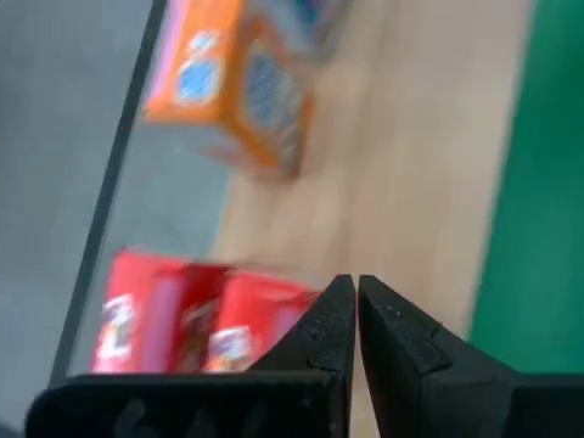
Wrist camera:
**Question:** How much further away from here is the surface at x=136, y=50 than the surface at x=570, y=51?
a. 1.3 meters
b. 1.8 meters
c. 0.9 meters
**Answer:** a.

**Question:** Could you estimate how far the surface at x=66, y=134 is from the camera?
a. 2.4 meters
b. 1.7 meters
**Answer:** b.

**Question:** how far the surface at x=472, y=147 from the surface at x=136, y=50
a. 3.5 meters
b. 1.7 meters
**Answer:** b.

